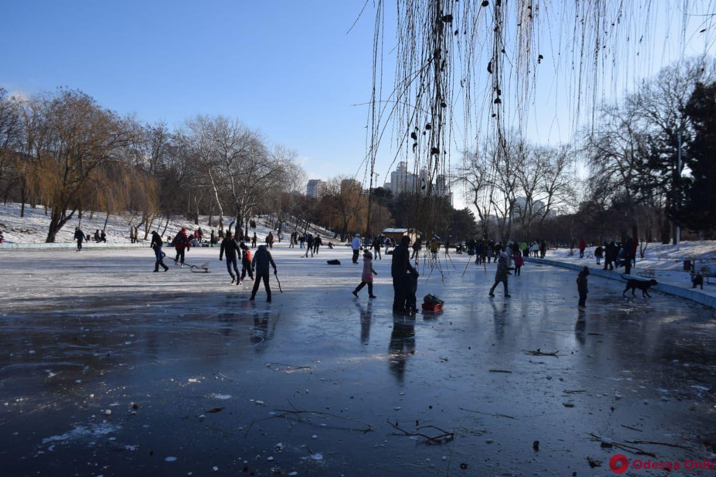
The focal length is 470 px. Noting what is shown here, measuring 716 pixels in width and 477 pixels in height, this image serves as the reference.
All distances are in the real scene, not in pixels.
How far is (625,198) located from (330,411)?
38319mm

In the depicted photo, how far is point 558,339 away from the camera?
7.73m

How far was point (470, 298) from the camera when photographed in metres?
13.2

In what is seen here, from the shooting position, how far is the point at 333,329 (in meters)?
8.17

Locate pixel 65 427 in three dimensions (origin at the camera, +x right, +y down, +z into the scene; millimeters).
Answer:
(-2327, 1505, 3793)

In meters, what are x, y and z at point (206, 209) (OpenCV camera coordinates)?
(-24.44, -4.75, 76.50)

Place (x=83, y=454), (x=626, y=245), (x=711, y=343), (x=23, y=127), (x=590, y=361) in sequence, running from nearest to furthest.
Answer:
(x=83, y=454), (x=590, y=361), (x=711, y=343), (x=626, y=245), (x=23, y=127)

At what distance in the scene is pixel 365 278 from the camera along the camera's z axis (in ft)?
41.7

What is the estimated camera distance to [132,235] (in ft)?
147

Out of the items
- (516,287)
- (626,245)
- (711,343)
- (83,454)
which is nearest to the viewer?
(83,454)

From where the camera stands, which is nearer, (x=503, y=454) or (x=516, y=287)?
(x=503, y=454)

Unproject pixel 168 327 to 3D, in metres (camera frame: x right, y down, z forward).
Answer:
(-3.18, 1.49, 7.97)

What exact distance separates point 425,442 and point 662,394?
2892mm

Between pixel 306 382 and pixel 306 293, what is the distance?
8.27 m

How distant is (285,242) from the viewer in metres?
69.5

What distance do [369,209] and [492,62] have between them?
1098 mm

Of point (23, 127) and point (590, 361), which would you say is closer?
point (590, 361)

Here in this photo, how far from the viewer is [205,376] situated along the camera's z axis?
5209 mm

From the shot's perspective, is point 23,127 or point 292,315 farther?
point 23,127

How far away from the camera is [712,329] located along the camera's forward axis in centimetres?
916

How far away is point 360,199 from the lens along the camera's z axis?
3175 mm

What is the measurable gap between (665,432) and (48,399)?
17.8 ft

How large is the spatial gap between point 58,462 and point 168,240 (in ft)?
151
